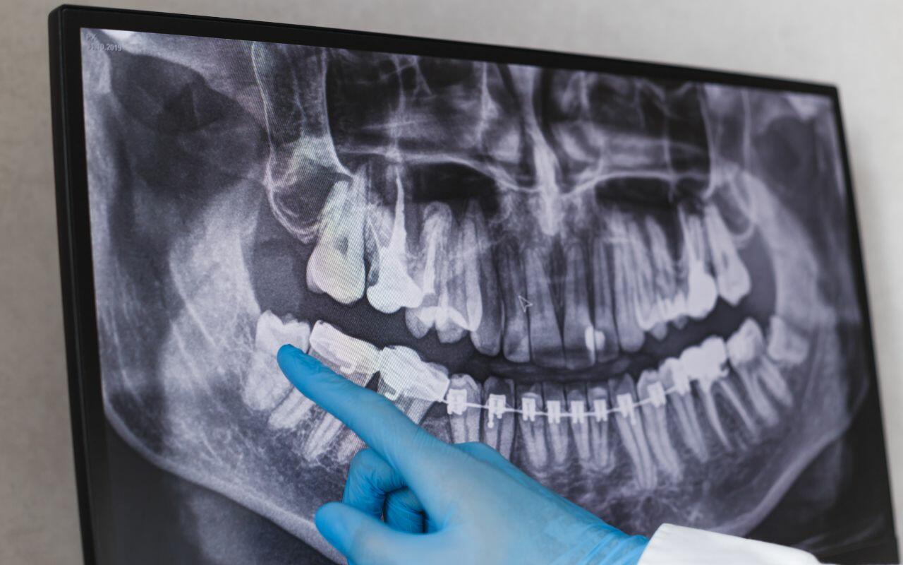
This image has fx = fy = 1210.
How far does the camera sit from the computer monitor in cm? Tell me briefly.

Estimated at 73.3 cm.

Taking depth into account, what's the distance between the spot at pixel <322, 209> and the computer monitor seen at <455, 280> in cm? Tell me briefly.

Around 9.3 cm, point to point.

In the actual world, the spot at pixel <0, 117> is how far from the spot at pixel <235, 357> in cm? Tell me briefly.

Best guess: 20.9 cm.

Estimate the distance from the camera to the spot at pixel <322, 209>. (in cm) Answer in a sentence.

I'd say 70.3 cm.

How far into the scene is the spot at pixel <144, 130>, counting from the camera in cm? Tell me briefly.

Maybe 66.5 cm.

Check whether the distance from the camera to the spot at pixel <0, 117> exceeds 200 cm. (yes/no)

No.

